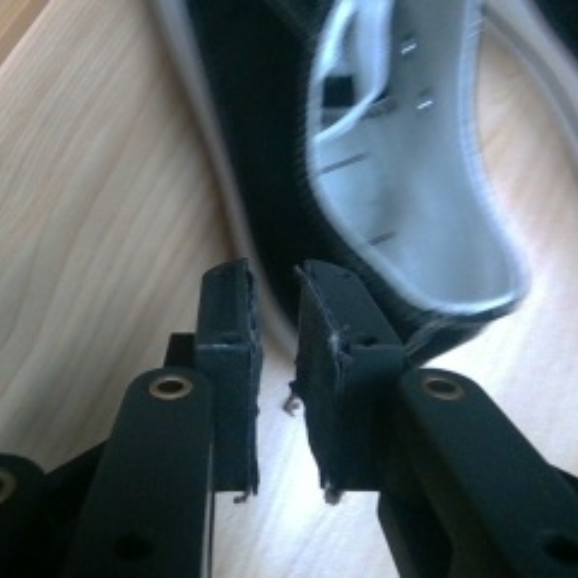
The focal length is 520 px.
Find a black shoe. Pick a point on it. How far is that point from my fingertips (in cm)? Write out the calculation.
Where the fingertips would meet: pixel (270, 324), depth ≈ 11.4 cm
Black shoe: pixel (348, 164), depth ≈ 17.2 cm
Forward = object depth − fingertip depth = 17.2 − 11.4 = 5.8 cm
Right of the fingertips ≈ 3.0 cm
Down from the fingertips ≈ -4.8 cm
Total distance = √(forward² + right² + down²) = √(5.8² + 3.0² + (-4.8)²) = 8.1 cm
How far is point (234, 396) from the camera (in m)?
0.08
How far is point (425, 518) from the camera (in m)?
0.07
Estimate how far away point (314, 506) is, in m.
0.18
